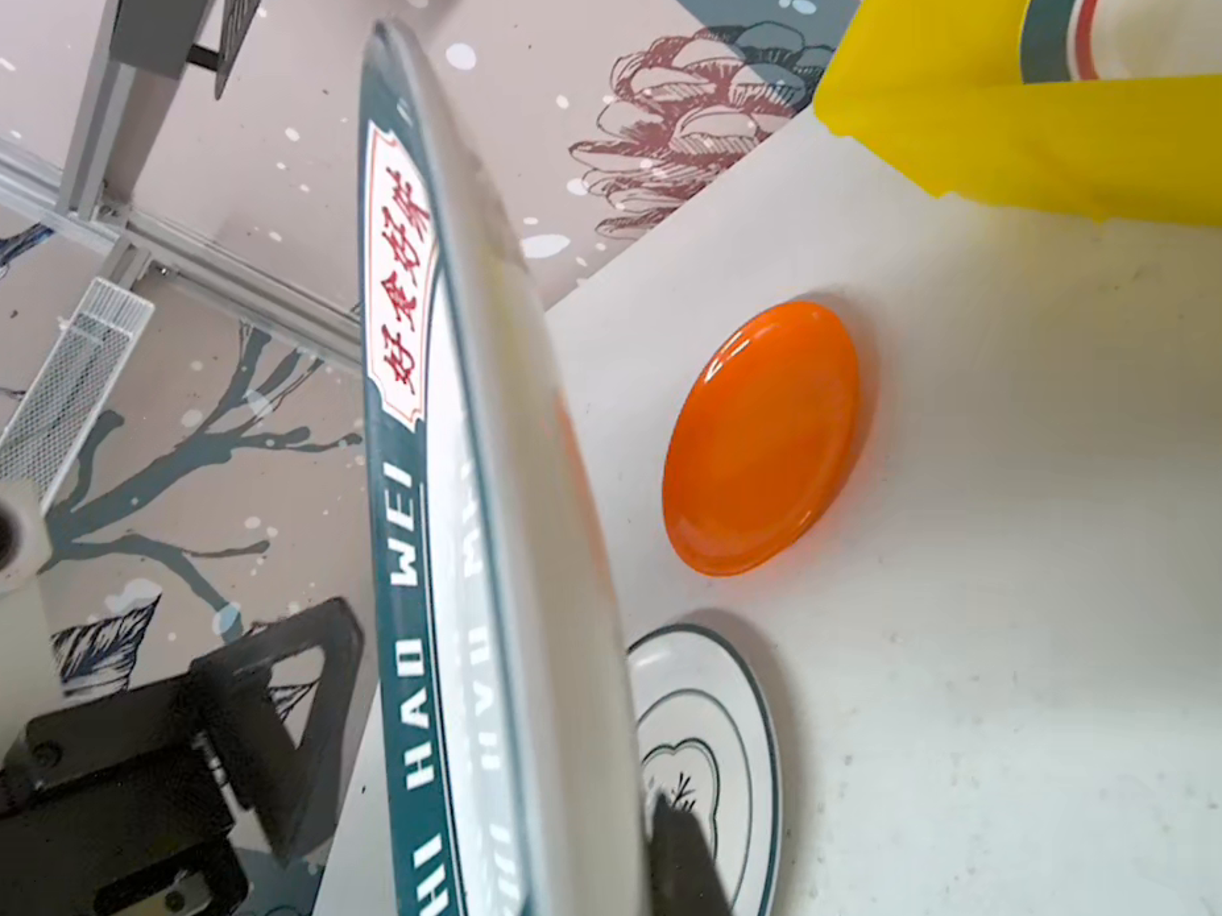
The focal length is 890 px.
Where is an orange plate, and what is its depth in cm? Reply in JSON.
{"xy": [756, 461], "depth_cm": 49.6}
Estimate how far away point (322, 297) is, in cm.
95.9
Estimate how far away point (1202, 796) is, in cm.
26.2
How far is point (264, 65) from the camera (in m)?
0.716
